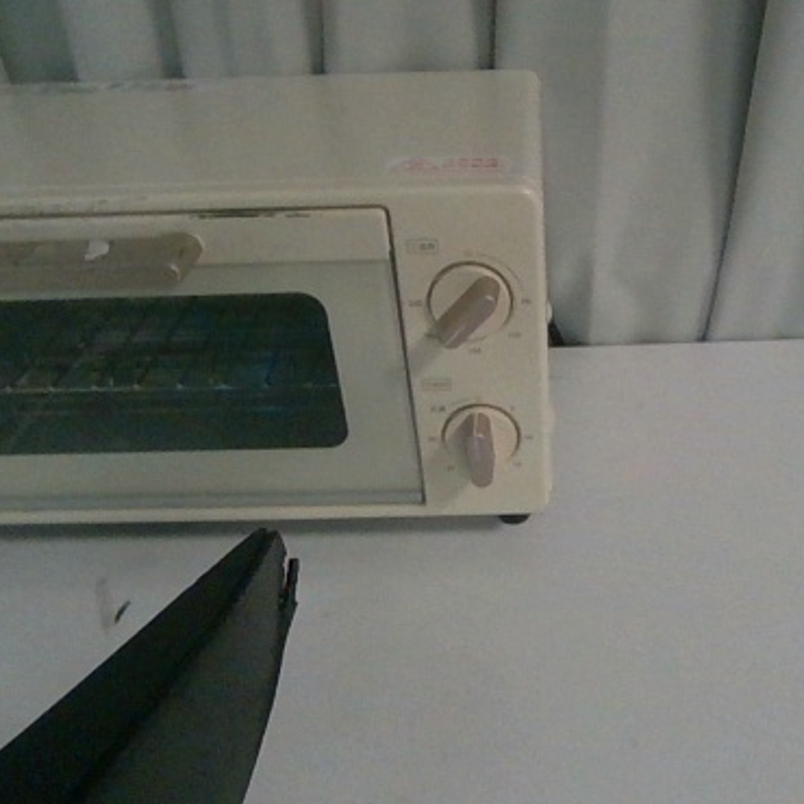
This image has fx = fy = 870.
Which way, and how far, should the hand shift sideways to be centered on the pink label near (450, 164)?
0.043 m left
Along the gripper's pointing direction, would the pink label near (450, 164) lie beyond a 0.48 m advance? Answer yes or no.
no
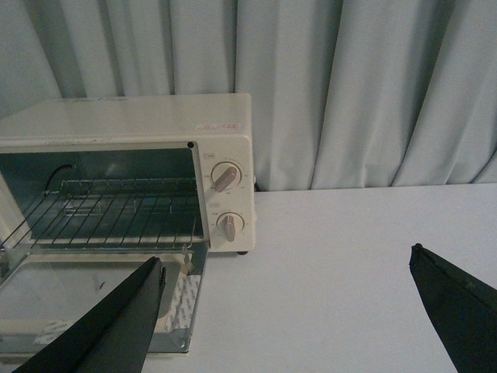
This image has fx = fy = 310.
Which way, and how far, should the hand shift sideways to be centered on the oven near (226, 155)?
0.035 m left
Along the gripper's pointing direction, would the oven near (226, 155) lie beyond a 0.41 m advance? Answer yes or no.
no
